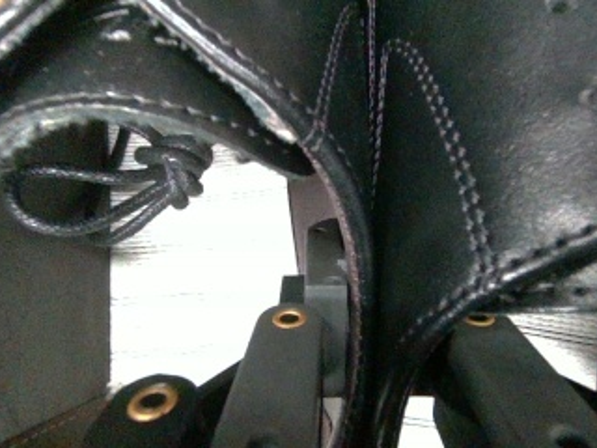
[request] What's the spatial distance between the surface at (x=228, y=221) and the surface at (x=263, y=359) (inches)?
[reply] 8.0 inches
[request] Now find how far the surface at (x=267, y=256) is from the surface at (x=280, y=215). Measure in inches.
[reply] 1.1 inches
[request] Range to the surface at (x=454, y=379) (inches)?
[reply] 2.6 inches
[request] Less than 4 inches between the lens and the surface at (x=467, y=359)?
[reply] yes
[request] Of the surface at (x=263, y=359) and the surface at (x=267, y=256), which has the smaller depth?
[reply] the surface at (x=263, y=359)
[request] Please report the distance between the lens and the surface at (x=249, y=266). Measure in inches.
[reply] 10.4 inches
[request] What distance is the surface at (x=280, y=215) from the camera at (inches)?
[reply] 10.0 inches
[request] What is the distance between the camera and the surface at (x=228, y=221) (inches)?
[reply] 10.3 inches
